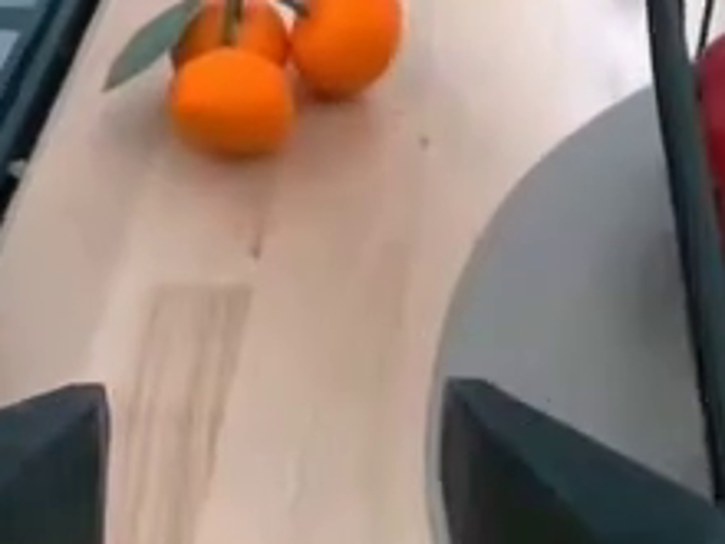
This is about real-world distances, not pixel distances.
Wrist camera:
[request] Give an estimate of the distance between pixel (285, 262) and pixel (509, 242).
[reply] roughly 7.3cm
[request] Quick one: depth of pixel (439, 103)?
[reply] roughly 41.1cm
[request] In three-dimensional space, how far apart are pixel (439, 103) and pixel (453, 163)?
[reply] roughly 3.3cm
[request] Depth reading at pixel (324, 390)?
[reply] roughly 32.6cm
